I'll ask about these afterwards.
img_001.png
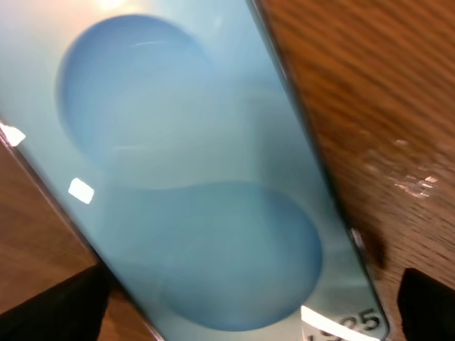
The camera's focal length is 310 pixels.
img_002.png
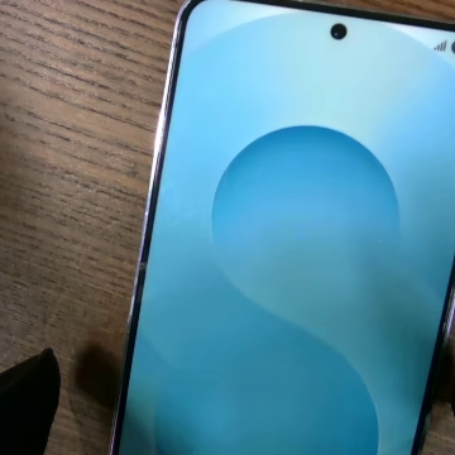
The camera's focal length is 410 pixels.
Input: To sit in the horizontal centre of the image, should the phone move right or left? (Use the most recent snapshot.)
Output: left
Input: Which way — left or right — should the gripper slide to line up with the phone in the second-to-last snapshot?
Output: left
